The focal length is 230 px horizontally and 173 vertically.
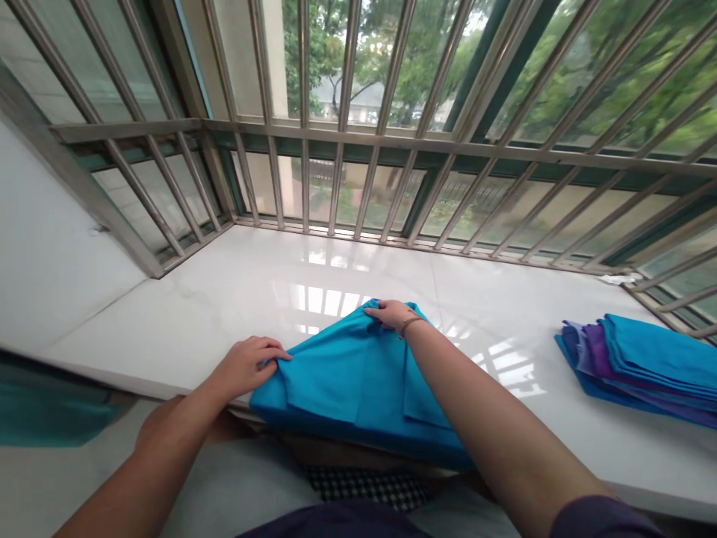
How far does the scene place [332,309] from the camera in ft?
4.823

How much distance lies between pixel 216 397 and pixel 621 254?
1269 mm

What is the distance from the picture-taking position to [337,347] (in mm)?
510

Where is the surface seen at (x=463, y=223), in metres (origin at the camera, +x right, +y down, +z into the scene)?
(1.867, -1.083, 4.365)

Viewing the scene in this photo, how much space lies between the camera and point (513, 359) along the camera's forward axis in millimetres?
1854

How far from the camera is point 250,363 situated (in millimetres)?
407

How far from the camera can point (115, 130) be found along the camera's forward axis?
370mm

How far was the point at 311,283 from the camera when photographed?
4.068 ft

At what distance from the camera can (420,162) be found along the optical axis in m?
0.660

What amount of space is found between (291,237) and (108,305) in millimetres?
600

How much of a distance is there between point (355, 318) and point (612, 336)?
1.703 feet

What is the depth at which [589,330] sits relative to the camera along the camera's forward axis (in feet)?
1.900

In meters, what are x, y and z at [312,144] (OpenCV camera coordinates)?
(-0.137, -0.483, 0.648)

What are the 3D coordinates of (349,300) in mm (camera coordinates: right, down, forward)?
(-58, 231, 1324)

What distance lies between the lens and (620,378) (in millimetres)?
489
